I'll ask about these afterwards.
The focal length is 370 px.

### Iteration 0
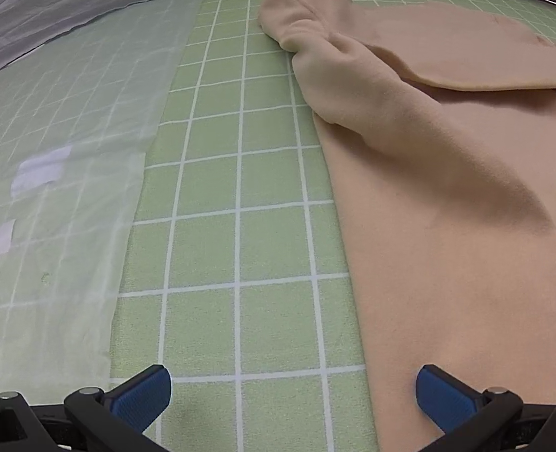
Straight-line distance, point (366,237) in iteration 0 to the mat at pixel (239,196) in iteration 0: 7.9 cm.
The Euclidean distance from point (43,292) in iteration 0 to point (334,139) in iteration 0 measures 20.0 cm.

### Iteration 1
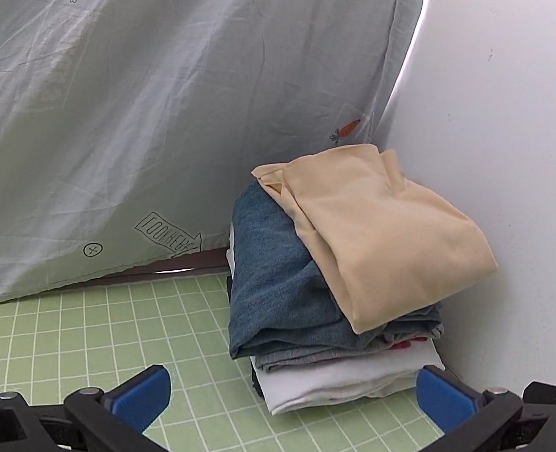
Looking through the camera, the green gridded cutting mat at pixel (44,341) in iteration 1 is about 42.1 cm away.
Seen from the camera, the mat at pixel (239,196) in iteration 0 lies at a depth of 21.8 cm.
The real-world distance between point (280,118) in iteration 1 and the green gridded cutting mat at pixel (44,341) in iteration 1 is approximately 46.2 cm.
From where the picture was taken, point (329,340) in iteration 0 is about 16.2 cm away.
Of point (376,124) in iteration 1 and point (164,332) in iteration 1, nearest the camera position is point (164,332) in iteration 1.
